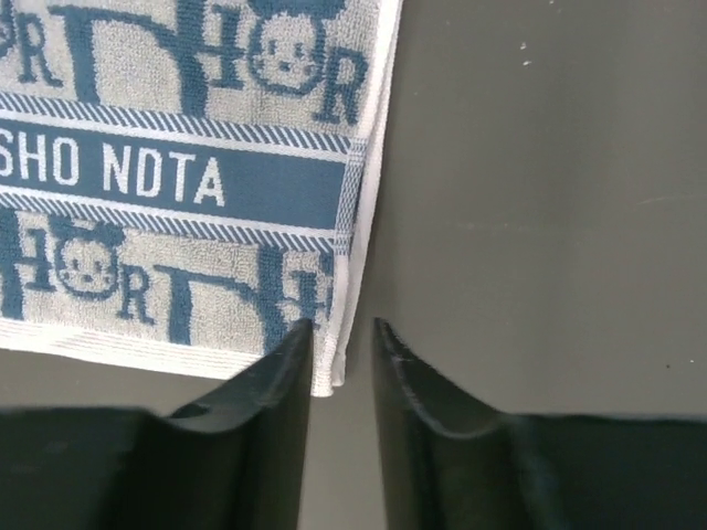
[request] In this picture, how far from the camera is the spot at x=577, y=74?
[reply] Maybe 14.1 centimetres.
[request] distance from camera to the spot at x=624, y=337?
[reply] The spot at x=624, y=337 sits about 16.4 centimetres away.
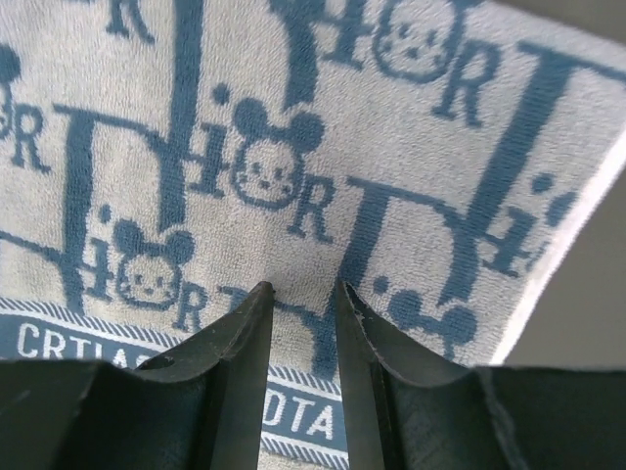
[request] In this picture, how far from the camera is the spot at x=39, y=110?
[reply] Maybe 14.0 centimetres.
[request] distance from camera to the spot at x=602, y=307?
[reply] The spot at x=602, y=307 sits about 14.8 centimetres away.
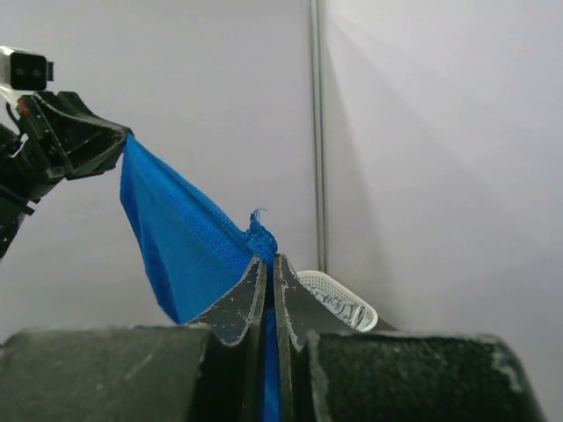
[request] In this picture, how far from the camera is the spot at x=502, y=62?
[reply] Maybe 62.2 centimetres.
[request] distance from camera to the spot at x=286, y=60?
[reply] The spot at x=286, y=60 sits about 96.9 centimetres away.
